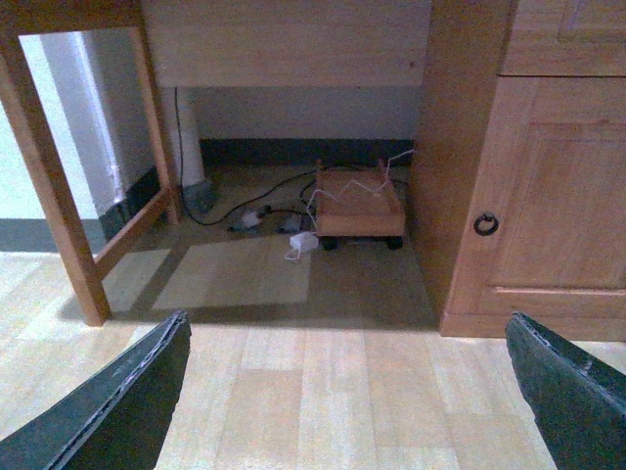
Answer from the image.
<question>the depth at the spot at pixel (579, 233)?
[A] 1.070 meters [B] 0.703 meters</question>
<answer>B</answer>
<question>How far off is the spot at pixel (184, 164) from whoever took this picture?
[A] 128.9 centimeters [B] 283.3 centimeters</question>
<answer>A</answer>
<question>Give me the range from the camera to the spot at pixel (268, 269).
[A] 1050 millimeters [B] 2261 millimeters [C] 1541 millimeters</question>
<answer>A</answer>
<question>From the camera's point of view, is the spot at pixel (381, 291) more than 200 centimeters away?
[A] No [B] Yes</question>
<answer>A</answer>
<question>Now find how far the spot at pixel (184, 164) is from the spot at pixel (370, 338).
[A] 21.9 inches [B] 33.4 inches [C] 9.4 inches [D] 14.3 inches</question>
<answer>B</answer>
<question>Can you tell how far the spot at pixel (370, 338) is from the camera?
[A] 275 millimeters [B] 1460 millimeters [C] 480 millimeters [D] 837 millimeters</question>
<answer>D</answer>
